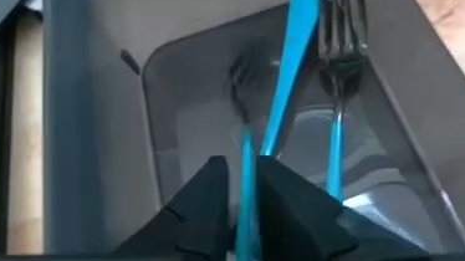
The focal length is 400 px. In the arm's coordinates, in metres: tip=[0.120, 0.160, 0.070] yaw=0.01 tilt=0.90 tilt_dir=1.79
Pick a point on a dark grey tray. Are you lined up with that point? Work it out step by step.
Dark grey tray: at (437, 177)
Where the gripper would land if lowered vertically: (275, 239)
Offset right in the image ≈ 0.073 m
Offset up in the image ≈ 0.022 m
Image right, in the arm's axes = (cos(yaw), sin(yaw)) = (cos(0.01), sin(0.01)) = (1.000, 0.010)
Image up, in the arm's axes = (-sin(yaw), cos(yaw)) = (-0.010, 1.000)
Move = offset right × image right + offset up × image up = 0.073 × (1.000, 0.010) + 0.022 × (-0.010, 1.000) = (0.073, 0.023) m
Target = tip + move = (0.120, 0.160) + (0.073, 0.023) = (0.193, 0.183) m
Distance to move = √(0.073² + 0.023²) = 0.077 m
Lined up (within 0.02 m)? 0.077 ≥ 0.02, so no
